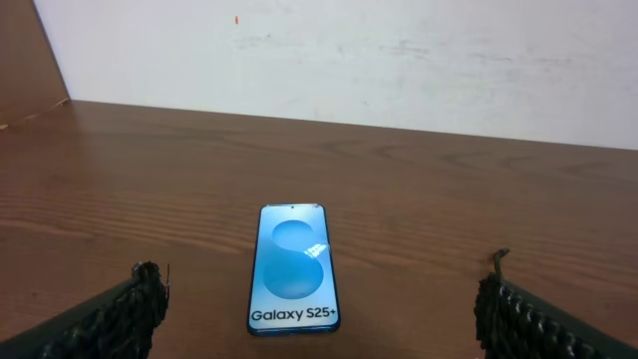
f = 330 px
Question: i wonder if the phone is wider than 18 centimetres
Yes or no?
Answer: no

Question: Estimate the distance from the camera to the phone.
Answer: 27.0 centimetres

